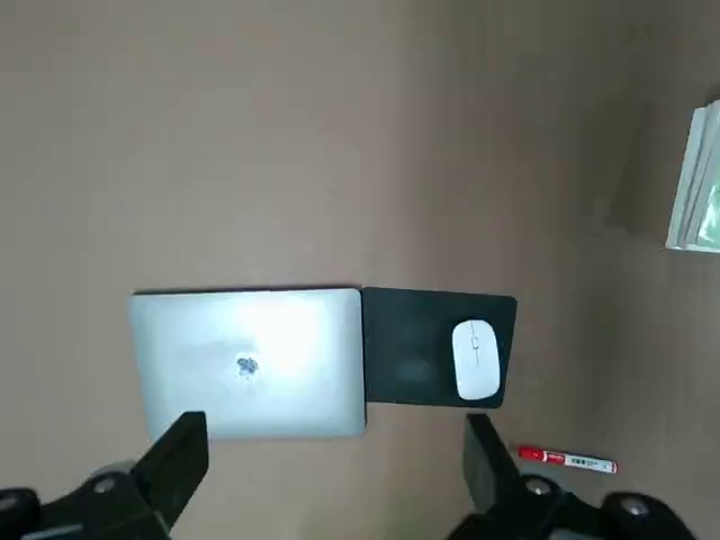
Q: Check which of pixel (477, 423) and pixel (145, 144) is farther from the camera.
A: pixel (145, 144)
Q: How far from the camera would you say pixel (664, 431) is (centimetres)?
A: approx. 61.8 centimetres
Q: Tell me the distance from the viewpoint to pixel (555, 228). [centimetres]
A: approx. 56.0 centimetres
Q: Is pixel (253, 519) nearer to the camera than pixel (614, 230), or the other way round?
A: pixel (614, 230)
Q: For the log: distance between pixel (664, 431) and pixel (253, 519) (centimetres)?
A: approx. 61.2 centimetres
Q: What is the depth value of pixel (624, 341) (centimetres)?
A: approx. 59.1 centimetres
